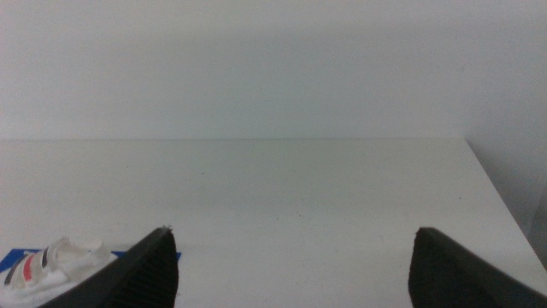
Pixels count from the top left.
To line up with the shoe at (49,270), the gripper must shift left.
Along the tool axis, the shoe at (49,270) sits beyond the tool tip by 0.218 m.
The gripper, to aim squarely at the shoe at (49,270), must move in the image down.
